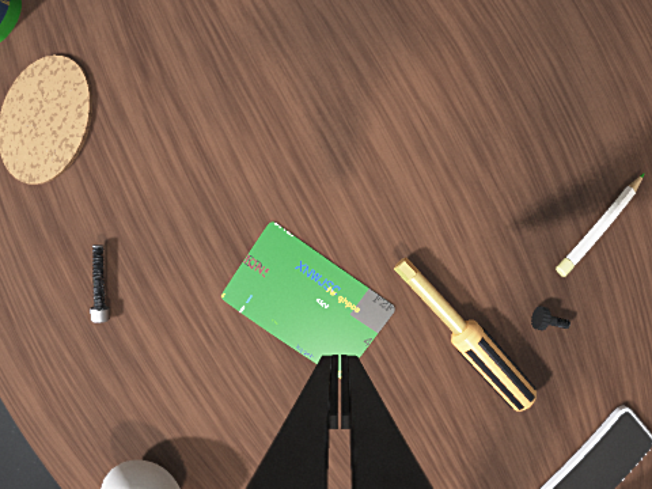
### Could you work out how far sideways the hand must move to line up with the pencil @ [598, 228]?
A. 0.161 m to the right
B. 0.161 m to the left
A

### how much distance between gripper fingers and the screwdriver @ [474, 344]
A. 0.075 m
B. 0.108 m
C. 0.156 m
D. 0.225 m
B

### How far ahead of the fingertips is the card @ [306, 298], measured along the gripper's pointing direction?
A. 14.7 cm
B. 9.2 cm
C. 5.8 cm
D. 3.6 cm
B

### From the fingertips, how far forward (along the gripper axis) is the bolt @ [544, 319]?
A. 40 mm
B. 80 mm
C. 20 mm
B

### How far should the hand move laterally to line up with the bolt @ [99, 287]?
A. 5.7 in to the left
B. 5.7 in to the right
A

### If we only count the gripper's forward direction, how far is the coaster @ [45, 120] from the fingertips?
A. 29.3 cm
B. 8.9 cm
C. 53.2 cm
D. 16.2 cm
B

